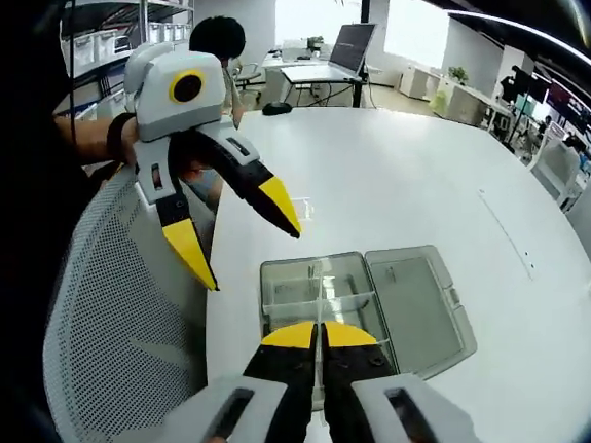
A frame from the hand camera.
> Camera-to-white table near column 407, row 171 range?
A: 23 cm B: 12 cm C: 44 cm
C
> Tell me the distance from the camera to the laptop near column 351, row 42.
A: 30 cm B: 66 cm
B
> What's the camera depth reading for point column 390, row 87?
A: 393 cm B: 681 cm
A
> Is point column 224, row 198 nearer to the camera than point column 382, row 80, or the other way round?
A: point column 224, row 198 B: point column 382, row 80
A
